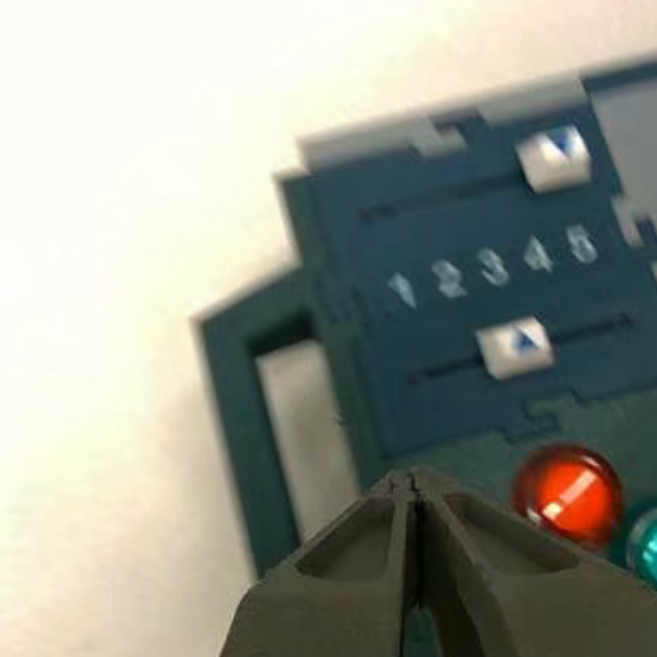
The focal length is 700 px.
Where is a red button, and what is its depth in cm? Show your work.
Location: (568, 486)
Opposite edges: (523, 467), (619, 515)
Apparent span = √((619 - 523)² + (515 - 467)²) = 107 px
Physical span ≈ 3.1 cm
Distance = focal length × physical span / apparent span = 700 × 3.1 / 107 = 20.3 cm
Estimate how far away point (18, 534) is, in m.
0.292
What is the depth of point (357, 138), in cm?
23.2
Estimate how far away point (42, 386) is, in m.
0.305
